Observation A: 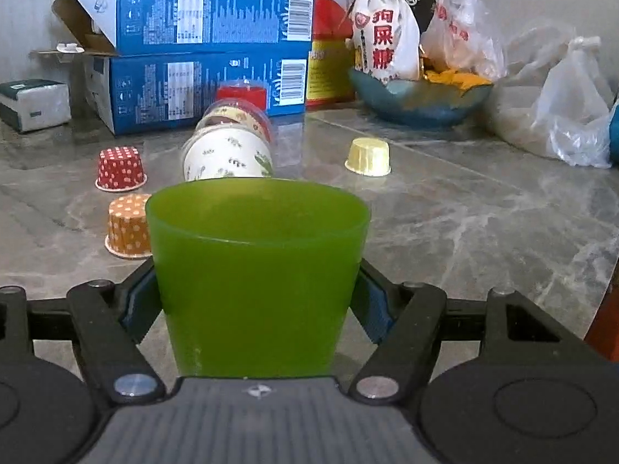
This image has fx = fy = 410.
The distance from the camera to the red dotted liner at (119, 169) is 35.0 cm.
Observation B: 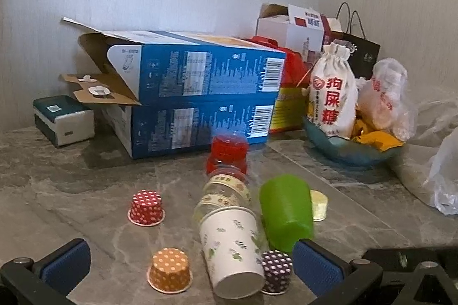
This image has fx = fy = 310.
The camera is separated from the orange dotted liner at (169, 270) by 30.3 cm.
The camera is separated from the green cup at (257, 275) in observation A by 9.8 cm.
